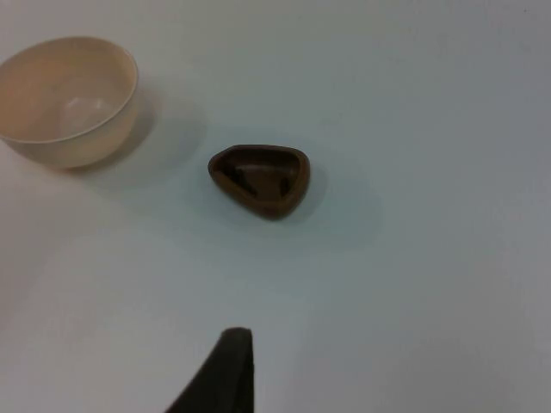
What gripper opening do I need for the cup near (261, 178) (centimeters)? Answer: 8.7 cm.
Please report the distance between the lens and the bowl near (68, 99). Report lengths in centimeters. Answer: 55.0 cm.
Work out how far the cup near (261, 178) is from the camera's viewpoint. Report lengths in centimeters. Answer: 49.0 cm.
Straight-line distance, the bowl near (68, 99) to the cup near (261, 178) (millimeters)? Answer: 228 mm.
